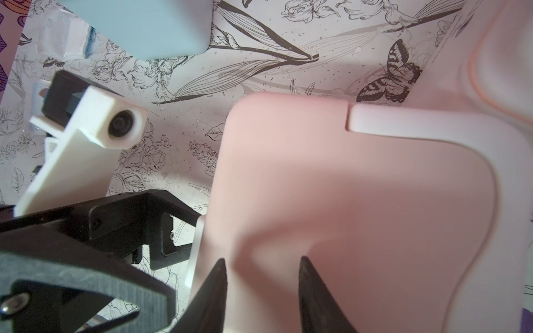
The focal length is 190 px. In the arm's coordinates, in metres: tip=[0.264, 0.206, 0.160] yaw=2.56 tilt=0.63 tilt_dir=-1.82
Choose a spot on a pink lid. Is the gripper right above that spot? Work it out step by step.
Pink lid: at (360, 202)
Spot straight below the gripper: (265, 264)
Offset right in the image ~ 0.049 m
Offset up in the image ~ 0.032 m
Image right, in the arm's axes = (cos(yaw), sin(yaw)) = (cos(2.56), sin(2.56)) = (-0.836, 0.549)
Image up, in the arm's axes = (-sin(yaw), cos(yaw)) = (-0.549, -0.836)
Move = offset right * image right + offset up * image up = 0.049 * (-0.836, 0.549) + 0.032 * (-0.549, -0.836) = (-0.059, 0.000) m
Goal = tip + move = (0.264, 0.206) + (-0.059, 0.000) = (0.205, 0.206) m
Distance to move = sqrt((-0.059)**2 + 0.000**2) = 0.059 m
Lined up (within 0.02 m)? 0.059 >= 0.02, so no
